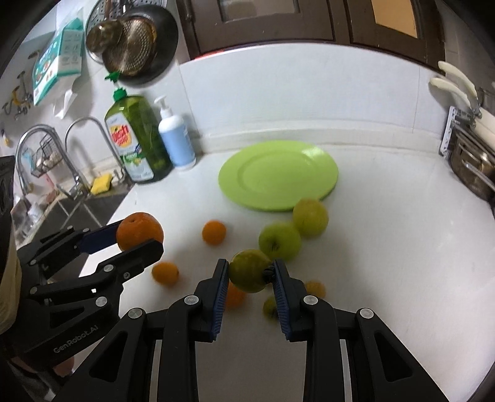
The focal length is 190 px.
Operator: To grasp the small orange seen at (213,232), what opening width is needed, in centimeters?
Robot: I'd say 3.4 centimeters.
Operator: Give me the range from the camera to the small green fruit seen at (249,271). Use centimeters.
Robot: It's roughly 11.0 centimeters from the lens.
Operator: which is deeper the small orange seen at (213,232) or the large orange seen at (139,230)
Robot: The farther one is the small orange.
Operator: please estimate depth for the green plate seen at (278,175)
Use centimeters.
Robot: Its depth is about 35.4 centimeters.
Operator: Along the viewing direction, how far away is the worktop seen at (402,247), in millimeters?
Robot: Approximately 204 millimeters.
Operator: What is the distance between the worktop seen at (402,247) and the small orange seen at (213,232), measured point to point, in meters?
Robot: Estimated: 0.270 meters.
